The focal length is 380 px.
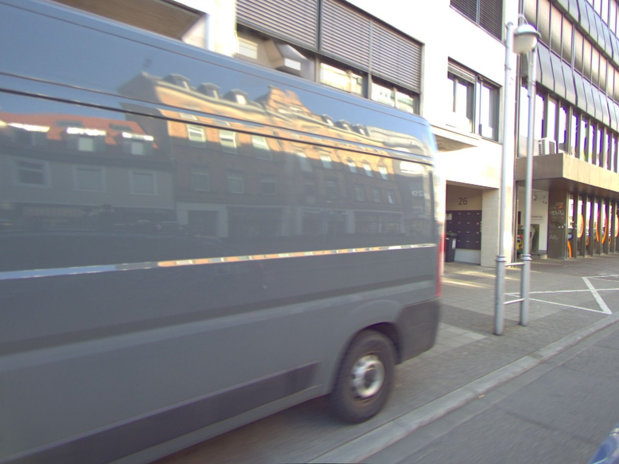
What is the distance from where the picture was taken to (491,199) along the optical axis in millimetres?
12678

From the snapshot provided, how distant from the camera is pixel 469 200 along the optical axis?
13.8 m

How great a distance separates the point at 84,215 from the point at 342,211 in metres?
1.52

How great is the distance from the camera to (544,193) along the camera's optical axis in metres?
17.0

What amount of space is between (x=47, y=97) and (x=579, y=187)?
19299 millimetres

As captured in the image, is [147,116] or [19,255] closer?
[19,255]

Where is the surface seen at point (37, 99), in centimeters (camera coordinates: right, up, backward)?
(-109, 51, -158)

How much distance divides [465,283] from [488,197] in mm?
4904

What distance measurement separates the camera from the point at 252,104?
221 cm

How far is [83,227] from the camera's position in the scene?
1.67 m

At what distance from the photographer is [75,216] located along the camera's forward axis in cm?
165

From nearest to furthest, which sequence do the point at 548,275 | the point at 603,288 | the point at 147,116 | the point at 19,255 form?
the point at 19,255 < the point at 147,116 < the point at 603,288 < the point at 548,275

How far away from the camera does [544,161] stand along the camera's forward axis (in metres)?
12.3

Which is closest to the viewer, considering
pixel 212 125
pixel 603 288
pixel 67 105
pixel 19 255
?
pixel 19 255

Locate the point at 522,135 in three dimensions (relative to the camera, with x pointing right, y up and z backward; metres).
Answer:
(7.50, 3.26, -13.19)

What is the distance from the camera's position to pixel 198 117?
1984 millimetres

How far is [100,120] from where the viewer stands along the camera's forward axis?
5.62 feet

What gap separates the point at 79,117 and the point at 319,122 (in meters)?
1.36

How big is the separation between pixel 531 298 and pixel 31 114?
27.7ft

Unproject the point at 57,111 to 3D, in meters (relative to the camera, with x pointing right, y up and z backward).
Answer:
(-1.03, 0.48, -1.62)

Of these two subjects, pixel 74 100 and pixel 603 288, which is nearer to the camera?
pixel 74 100

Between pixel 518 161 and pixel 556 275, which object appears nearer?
pixel 556 275

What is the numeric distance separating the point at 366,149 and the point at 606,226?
76.4 ft
